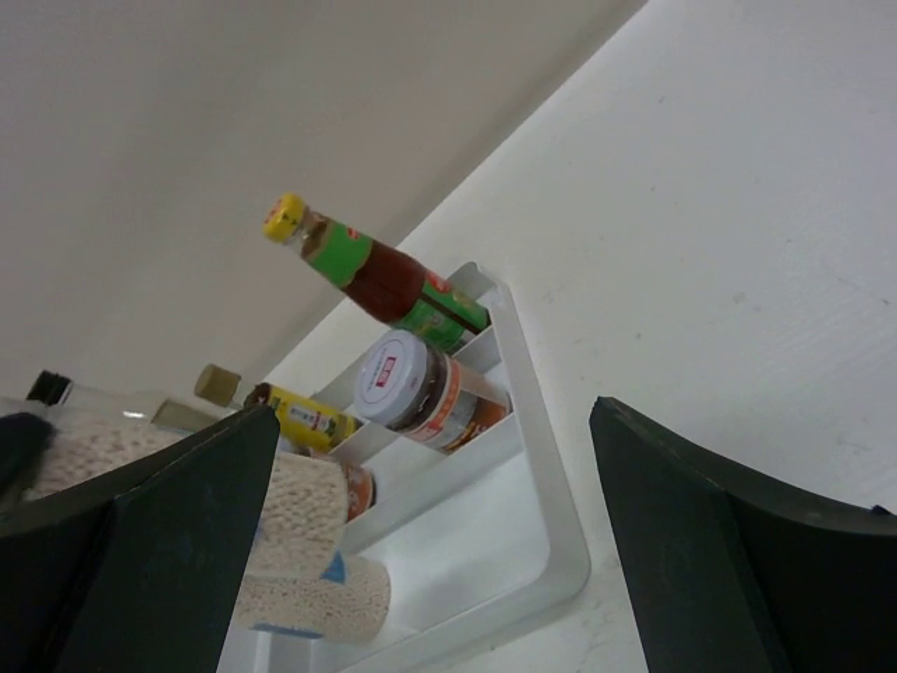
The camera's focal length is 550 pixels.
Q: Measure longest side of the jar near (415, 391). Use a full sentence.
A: The maximum extent of the jar near (415, 391) is roughly 9.1 cm.
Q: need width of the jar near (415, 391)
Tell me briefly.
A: The width of the jar near (415, 391) is 5.7 cm.
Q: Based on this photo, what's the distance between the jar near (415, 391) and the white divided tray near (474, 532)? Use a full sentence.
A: The direct distance between the jar near (415, 391) and the white divided tray near (474, 532) works out to 10.7 cm.
